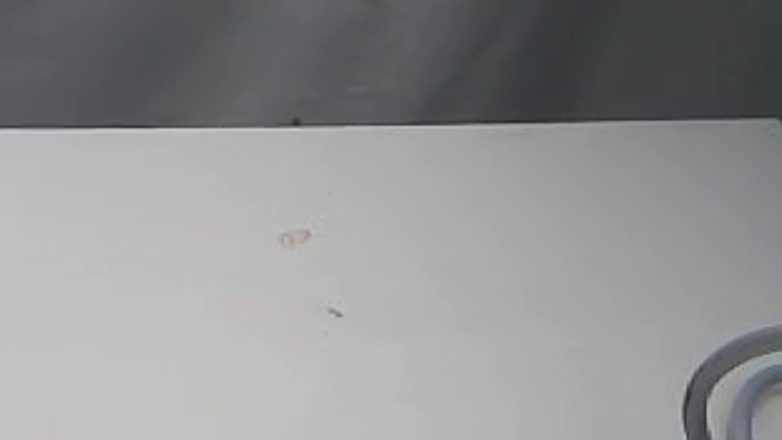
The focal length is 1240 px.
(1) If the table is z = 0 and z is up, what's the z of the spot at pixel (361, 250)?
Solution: 0.0 inches.
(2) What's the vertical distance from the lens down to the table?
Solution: 10.6 inches.
